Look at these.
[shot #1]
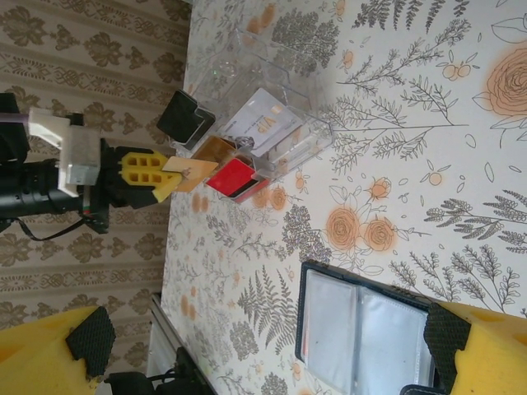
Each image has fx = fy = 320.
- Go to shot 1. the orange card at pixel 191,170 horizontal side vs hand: Left
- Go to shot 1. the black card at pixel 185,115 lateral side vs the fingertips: Left
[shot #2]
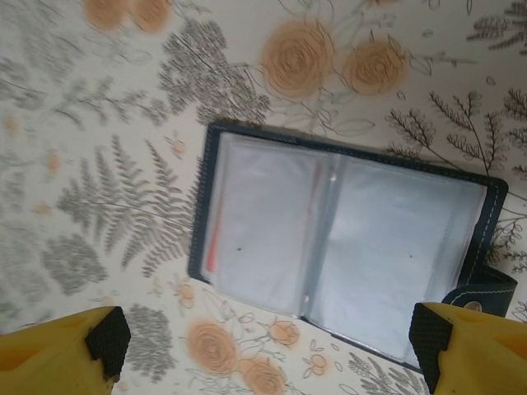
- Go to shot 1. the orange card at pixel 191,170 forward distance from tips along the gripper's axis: 11 inches
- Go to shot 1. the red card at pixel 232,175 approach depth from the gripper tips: 12 inches
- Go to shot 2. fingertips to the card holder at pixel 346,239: 3 inches
